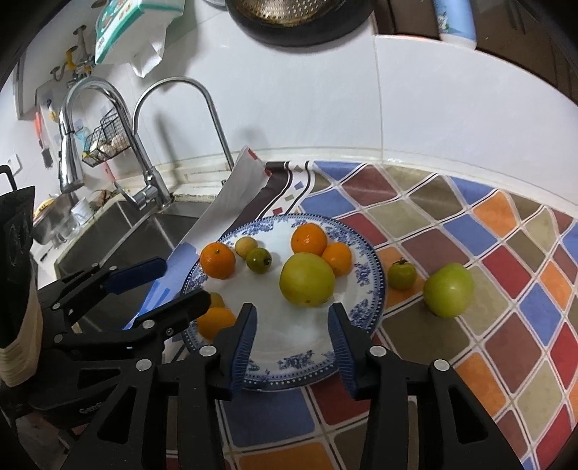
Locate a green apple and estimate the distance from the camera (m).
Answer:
(448, 290), 0.151 m

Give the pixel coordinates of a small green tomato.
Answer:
(401, 274)

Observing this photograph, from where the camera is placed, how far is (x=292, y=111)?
0.321 meters

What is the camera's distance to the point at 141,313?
265mm

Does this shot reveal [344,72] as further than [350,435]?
Yes

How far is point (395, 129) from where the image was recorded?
0.901 ft

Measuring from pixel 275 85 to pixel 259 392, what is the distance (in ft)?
1.346

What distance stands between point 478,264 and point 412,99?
23.7 cm

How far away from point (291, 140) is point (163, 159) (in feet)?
1.352

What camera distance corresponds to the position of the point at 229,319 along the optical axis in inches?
7.37

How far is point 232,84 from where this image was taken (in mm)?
311

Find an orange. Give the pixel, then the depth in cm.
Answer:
(215,321), 18.0 cm

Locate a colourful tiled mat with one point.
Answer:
(506,289)

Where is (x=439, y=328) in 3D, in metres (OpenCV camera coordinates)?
(0.136, 0.073, 0.163)

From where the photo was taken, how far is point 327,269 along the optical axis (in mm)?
190

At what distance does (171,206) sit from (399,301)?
522 mm

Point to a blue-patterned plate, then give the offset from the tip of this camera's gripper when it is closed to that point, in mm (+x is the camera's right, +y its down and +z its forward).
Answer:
(372,267), offset (80, -17, 86)

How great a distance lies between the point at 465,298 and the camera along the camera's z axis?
144 mm

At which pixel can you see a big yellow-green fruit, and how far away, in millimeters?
(307,279), 182 millimeters

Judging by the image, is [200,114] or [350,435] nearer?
[350,435]

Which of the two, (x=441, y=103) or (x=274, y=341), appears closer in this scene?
(x=274, y=341)

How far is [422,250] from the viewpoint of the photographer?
0.761 feet

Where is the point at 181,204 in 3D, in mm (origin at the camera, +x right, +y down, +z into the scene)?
(-263, -105, 477)
